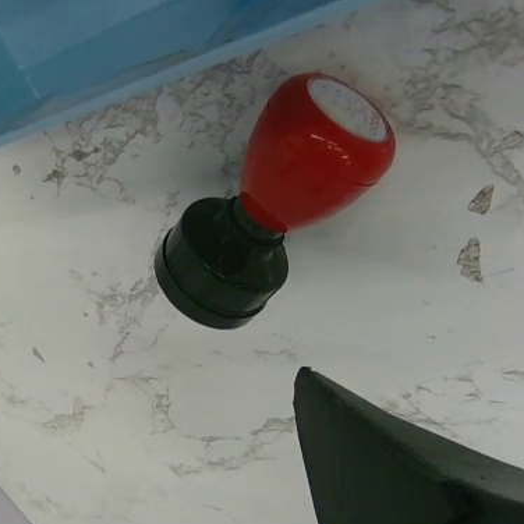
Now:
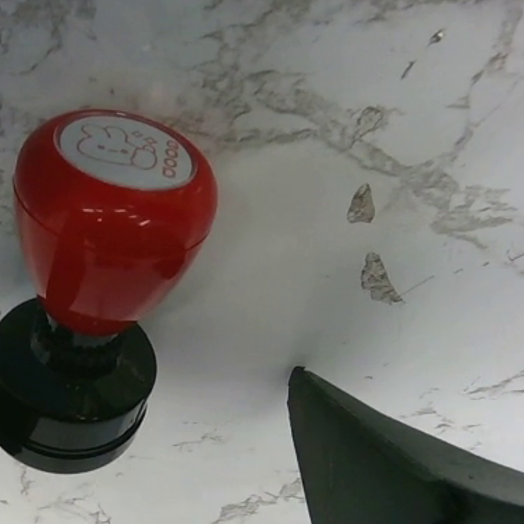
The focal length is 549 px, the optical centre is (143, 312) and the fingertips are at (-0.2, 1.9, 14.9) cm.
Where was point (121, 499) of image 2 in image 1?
[189, 389]
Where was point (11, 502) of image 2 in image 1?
[96, 366]
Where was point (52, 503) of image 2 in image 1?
[129, 377]
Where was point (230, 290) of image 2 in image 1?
[362, 235]
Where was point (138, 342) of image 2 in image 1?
[281, 253]
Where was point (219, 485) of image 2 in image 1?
[273, 398]
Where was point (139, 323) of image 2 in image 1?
[282, 241]
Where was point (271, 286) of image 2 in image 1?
[391, 241]
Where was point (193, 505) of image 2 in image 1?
[243, 410]
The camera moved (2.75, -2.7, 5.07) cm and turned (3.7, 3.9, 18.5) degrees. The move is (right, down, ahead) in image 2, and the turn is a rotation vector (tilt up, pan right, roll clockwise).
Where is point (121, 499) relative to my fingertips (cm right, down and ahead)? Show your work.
In image 1: (189, 389)
Lens distortion: small
Corrected for the turn = (189, 389) rotated by (-3.7, -3.9, -18.5) degrees = (180, 412)
Shift in y = 412 - 499 = -87 px
Pixels from centre = 412 - 312 = 100 px
Depth = (focal length × move down - pixels from centre × move ahead) / shift = (549 × (-2.7) - 100 × 5.07) / (-87) = (-1482.3 - 507) / (-87) = -1989.3 / (-87) = 22.9 cm
Right of the camera = (x - centre x) × depth / focal length = (121 - 143) × 22.9 / 549 = -0.9 cm
Down from the camera = (y - centre y) × depth / focal length = (499 - 312) × 22.9 / 549 = 7.8 cm
From the fingertips = (right, down, depth) - fingertips = (-0.9, 7.8, 22.9) - (-0.2, 1.9, 14.9) = (-0.7, 5.9, 8.0) cm
Between the fingers? no
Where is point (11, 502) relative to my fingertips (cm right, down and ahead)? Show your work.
In image 1: (96, 366)
Lens distortion: small
Corrected for the turn = (96, 366) rotated by (-3.7, -3.9, -18.5) degrees = (84, 420)
Shift in y = 420 - 502 = -82 px
Pixels from centre = 420 - 312 = 108 px
Depth = (focal length × move down - pixels from centre × move ahead) / shift = (549 × (-2.7) - 108 × 5.07) / (-82) = (-1482.3 - 547.56) / (-82) = -2029.86 / (-82) = 24.8 cm
Right of the camera = (x - centre x) × depth / focal length = (11 - 143) × 24.8 / 549 = -6.0 cm
Down from the camera = (y - centre y) × depth / focal length = (502 - 312) × 24.8 / 549 = 8.6 cm
From the fingertips = (right, down, depth) - fingertips = (-6.0, 8.6, 24.8) - (-0.2, 1.9, 14.9) = (-5.8, 6.7, 9.9) cm
Between the fingers? no
